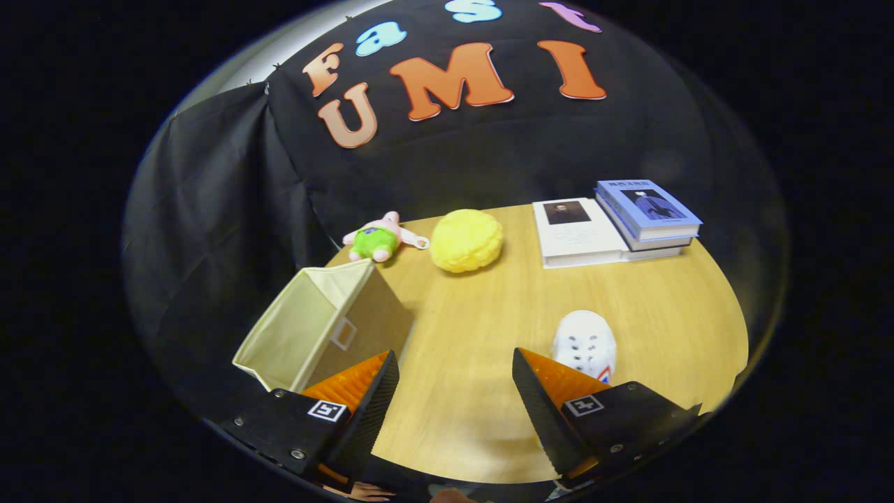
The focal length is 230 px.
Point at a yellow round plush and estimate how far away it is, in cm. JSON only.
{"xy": [466, 236], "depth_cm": 45.3}
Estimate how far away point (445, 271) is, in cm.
54.7
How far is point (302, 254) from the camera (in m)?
1.030
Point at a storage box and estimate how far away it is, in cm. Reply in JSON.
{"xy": [336, 318], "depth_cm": 24.8}
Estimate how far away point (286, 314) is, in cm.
33.5
